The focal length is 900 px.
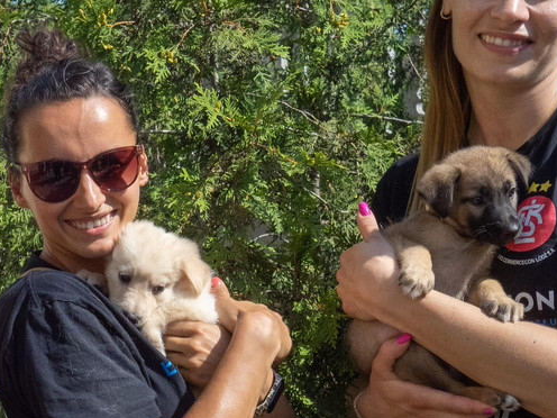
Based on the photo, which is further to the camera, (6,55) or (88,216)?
(6,55)

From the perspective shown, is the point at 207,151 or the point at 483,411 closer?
the point at 483,411

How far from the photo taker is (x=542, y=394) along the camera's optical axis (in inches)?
89.0

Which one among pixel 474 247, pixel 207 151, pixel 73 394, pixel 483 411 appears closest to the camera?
pixel 73 394

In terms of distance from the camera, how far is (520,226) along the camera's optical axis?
101 inches

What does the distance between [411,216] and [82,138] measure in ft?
4.07

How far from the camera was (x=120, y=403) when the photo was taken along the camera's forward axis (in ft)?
6.71

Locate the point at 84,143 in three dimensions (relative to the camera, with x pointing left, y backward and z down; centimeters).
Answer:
(54, -247, -18)

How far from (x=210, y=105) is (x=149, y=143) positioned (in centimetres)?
37

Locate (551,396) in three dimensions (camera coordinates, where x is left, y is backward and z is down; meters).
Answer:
(-0.65, -2.25, 0.45)

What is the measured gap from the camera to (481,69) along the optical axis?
2646mm

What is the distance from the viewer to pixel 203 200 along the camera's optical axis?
11.1 feet

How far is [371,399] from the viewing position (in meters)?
2.72

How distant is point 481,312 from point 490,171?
50cm

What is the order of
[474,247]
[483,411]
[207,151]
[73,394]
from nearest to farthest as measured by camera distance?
1. [73,394]
2. [483,411]
3. [474,247]
4. [207,151]

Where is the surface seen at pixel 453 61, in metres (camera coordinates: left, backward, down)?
(-0.54, -2.96, -0.46)

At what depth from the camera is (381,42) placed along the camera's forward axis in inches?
173

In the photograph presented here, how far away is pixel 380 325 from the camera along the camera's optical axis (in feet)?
10.1

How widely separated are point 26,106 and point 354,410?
1568 mm

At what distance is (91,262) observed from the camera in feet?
9.49

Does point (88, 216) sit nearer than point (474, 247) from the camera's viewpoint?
Yes

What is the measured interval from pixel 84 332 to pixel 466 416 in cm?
105

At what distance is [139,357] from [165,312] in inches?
28.0
